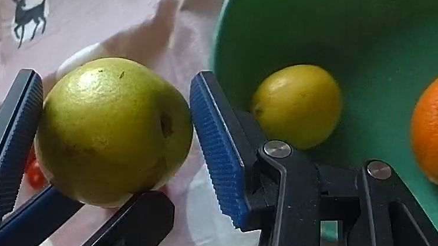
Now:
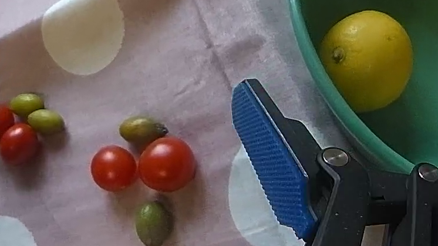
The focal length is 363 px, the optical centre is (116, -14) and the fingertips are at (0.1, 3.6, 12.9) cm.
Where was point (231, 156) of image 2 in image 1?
[189, 181]
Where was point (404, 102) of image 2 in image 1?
[343, 142]
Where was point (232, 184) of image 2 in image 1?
[189, 204]
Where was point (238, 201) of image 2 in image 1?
[193, 218]
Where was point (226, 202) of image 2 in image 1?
[185, 219]
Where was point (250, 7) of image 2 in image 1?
[206, 61]
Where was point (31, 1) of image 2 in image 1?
[53, 55]
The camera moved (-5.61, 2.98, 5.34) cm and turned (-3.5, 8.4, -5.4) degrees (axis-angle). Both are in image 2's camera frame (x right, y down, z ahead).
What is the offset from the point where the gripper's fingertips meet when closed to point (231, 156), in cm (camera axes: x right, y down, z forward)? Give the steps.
Same point in image 1: (189, 181)
Lens distortion: noticeable, but triangulation still works here
With the camera's turn undone = (189, 181) rotated by (3.5, -8.4, 5.4) degrees = (117, 154)
Shift in x = 117 - 231 = -114 px
Pixels from centre = 117 - 116 = 1 px
Depth = (focal length * move right - pixels from centre * move ahead) / shift = (363 * (-5.61) - 1 * 5.34) / (-114) = (-2036.43 - 5.34) / (-114) = -2041.77 / (-114) = 17.9 cm
Right of the camera ~ 6.4 cm
Down from the camera ~ 9.4 cm
Offset = (right, down, depth) - fingertips = (6.4, 9.4, 17.9) - (0.1, 3.6, 12.9) = (6.3, 5.8, 5.0) cm
Between the fingers? no
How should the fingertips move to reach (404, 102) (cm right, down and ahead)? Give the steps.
Same point in image 1: (343, 142)
Lens distortion: too large to triangulate
Depth ~ 14.5 cm
Right of the camera ~ 15.9 cm
Down from the camera ~ 6.4 cm
Offset = (right, down, depth) - fingertips = (15.9, 6.4, 14.5) - (0.1, 3.6, 12.9) = (15.8, 2.8, 1.6) cm
Between the fingers? no
